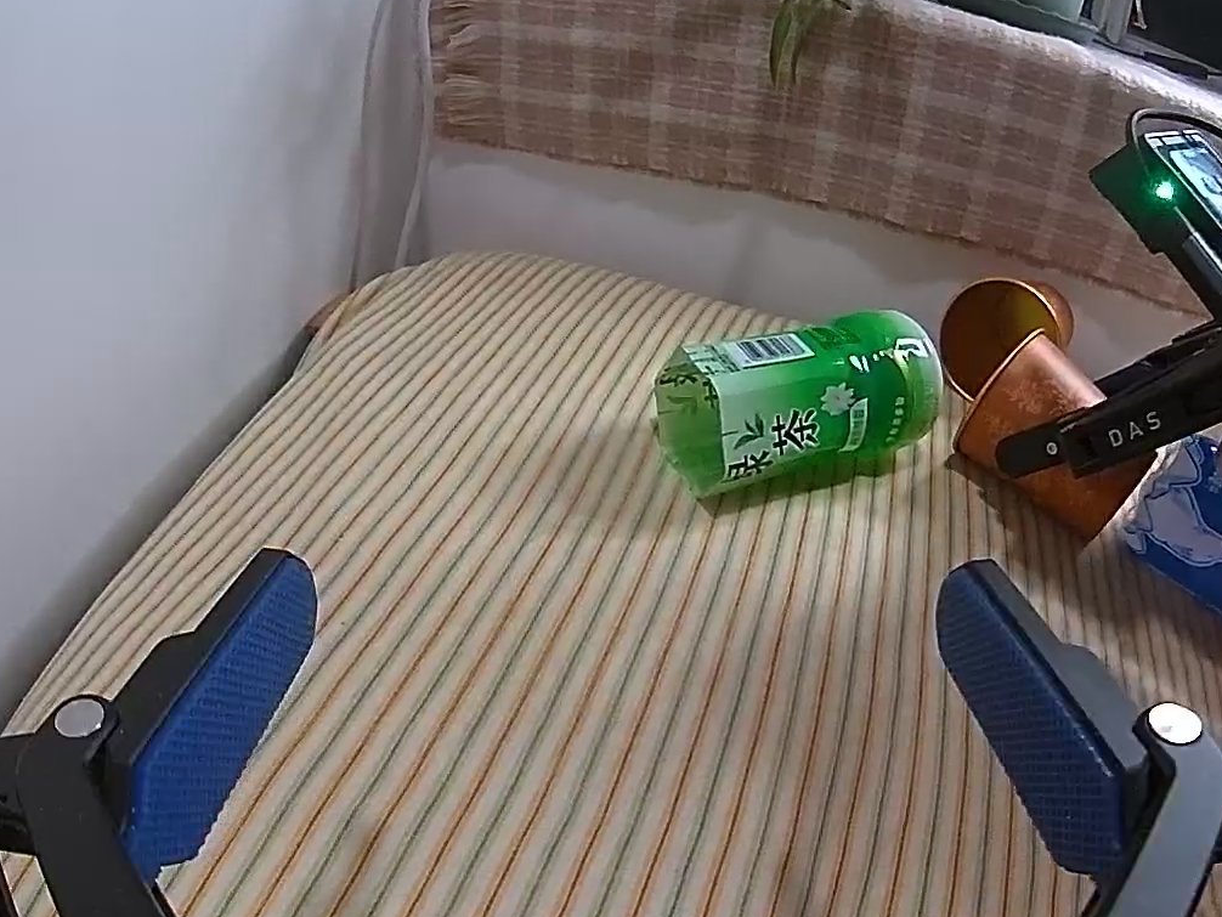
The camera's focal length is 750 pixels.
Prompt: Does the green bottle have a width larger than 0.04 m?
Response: Yep

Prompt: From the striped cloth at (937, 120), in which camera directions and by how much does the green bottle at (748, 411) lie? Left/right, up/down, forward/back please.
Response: 0.131 m to the left, then 0.152 m down, then 0.102 m back

